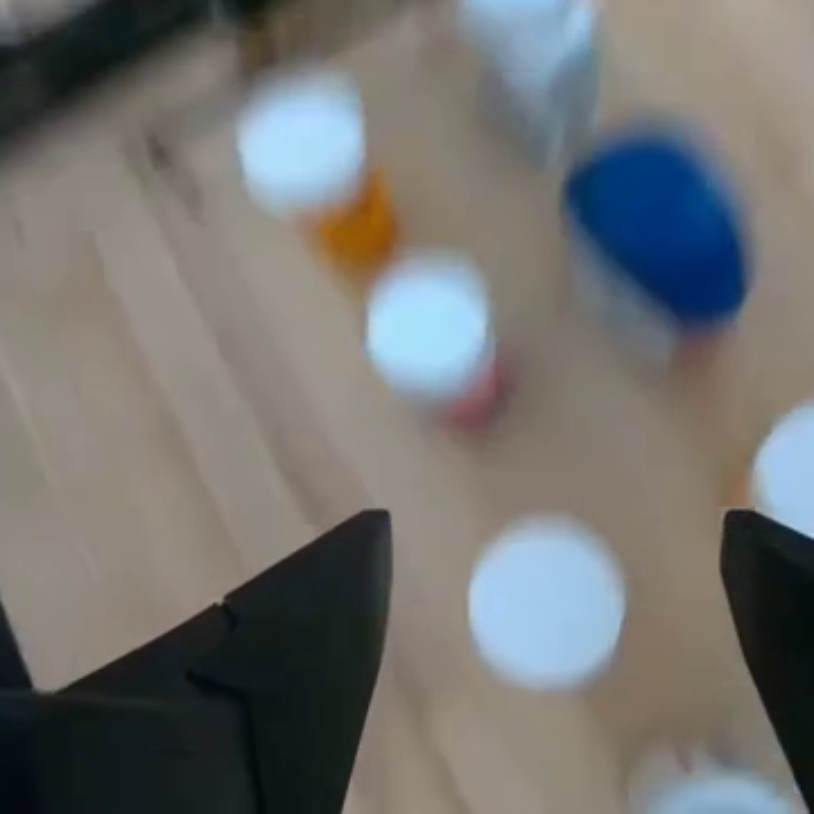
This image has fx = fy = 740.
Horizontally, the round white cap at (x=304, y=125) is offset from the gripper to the left.
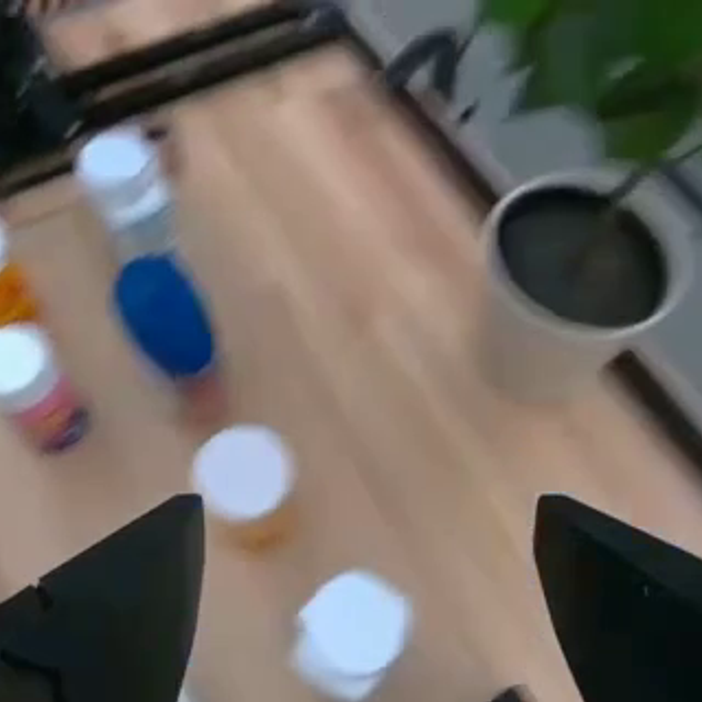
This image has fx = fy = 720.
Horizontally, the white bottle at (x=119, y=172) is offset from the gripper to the left.
